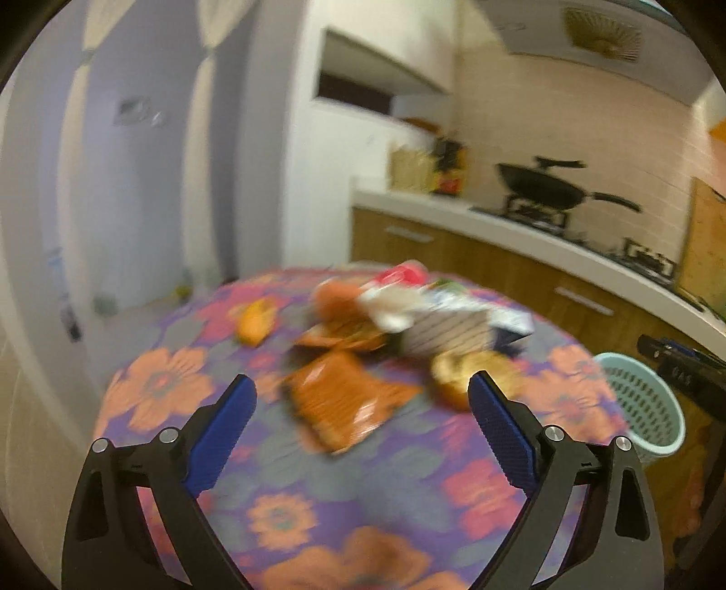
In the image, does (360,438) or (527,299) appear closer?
(360,438)

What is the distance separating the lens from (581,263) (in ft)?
1.439

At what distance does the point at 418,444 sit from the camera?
19.4cm

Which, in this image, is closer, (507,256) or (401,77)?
(507,256)

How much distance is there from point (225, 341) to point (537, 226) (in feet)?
2.447

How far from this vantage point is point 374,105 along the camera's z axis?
112.6 centimetres

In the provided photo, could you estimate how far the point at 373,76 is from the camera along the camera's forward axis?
0.893 m

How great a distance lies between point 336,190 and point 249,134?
1.108 ft

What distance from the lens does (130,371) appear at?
0.711 feet

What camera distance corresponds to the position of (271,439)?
0.614 feet

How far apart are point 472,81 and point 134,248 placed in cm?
212.1

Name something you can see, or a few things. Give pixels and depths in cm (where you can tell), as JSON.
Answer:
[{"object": "flowered cloth", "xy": [317, 499], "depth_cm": 14.8}, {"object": "orange snack wrapper", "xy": [340, 400], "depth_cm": 19.5}, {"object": "striped paper cup", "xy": [445, 331], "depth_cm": 23.7}, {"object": "bread roll", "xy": [472, 371]}]

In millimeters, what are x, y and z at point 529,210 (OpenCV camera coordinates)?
(509, -274, 715)

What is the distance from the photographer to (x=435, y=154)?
964 mm

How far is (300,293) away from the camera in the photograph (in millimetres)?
403

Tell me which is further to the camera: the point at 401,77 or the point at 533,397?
the point at 401,77

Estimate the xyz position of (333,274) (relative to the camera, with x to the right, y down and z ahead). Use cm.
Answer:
(-5.0, -4.5, 47.7)

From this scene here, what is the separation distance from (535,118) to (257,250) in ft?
3.908
